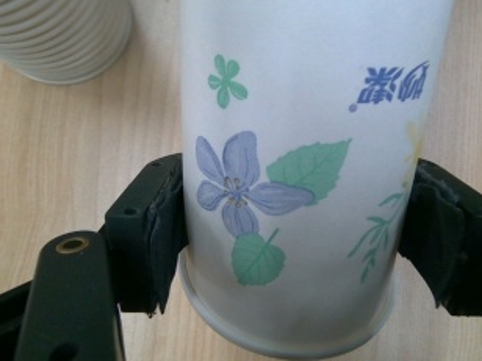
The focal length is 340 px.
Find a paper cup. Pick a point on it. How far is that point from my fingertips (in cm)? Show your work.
Where the fingertips would meet: at (283, 179), depth ≈ 11.2 cm
Paper cup: at (312, 58), depth ≈ 5.6 cm
Forward = object depth − fingertip depth = 5.6 − 11.2 = -5.6 cm
Right of the fingertips ≈ 0.0 cm
Down from the fingertips ≈ -2.1 cm
Total distance = √(forward² + right² + down²) = √((-5.6)² + 0.0² + (-2.1)²) = 6.0 cm
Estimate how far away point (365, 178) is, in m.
0.067
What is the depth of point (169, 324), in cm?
17.0
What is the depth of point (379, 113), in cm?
6.1
